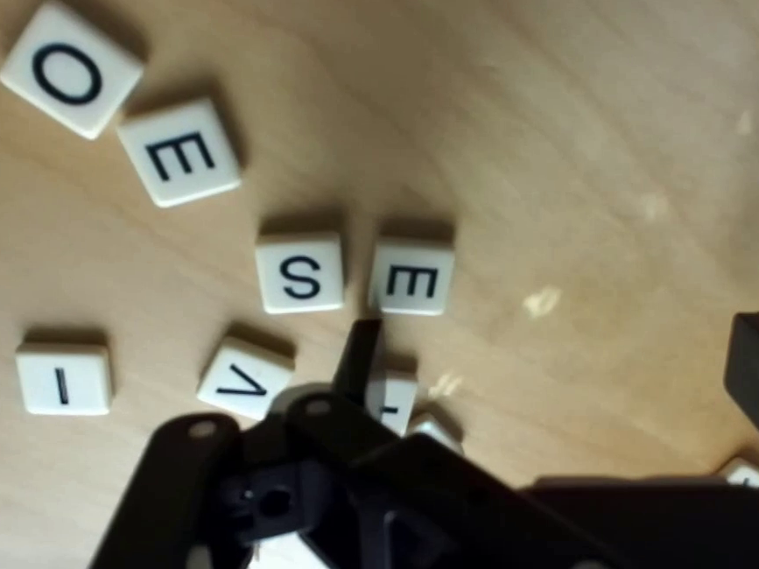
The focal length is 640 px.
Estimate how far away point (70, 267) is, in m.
0.14
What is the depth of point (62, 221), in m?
0.13
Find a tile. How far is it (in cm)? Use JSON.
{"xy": [67, 68], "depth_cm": 11.5}
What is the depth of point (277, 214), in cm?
13.9
